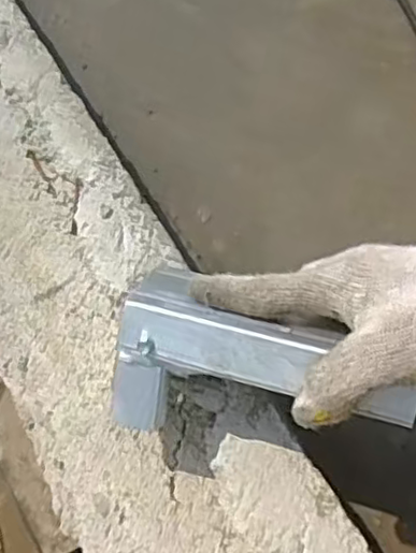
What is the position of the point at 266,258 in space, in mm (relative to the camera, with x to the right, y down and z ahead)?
(49, -17, 625)

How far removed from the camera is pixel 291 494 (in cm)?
46.5

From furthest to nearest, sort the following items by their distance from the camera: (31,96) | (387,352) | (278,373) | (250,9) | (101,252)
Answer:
(250,9) > (31,96) > (101,252) > (278,373) > (387,352)

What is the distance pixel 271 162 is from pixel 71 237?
0.211m

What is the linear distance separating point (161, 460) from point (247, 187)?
10.71 inches

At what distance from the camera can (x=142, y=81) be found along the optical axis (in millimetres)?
704

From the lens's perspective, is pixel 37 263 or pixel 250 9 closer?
pixel 37 263

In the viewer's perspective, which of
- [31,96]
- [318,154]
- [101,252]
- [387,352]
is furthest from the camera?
[318,154]

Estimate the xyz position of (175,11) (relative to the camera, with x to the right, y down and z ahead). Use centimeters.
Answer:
(-3.6, -29.5, 76.2)

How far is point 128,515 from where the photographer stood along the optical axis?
0.472 meters

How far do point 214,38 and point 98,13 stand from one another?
13.1cm

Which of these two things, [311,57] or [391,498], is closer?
[391,498]

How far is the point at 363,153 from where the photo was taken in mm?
680

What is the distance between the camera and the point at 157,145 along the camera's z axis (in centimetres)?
66.8

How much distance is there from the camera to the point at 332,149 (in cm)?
67.7

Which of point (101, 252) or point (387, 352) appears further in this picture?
point (101, 252)

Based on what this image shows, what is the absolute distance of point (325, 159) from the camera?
2.202 feet

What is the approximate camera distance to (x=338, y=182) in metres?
0.662

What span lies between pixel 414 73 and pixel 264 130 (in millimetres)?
176

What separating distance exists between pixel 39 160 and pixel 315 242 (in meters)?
0.251

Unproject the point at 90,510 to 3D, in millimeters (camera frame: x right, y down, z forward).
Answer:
(-79, 155, 476)

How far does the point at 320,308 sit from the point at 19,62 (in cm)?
38.0

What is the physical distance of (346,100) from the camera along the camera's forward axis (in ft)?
2.305
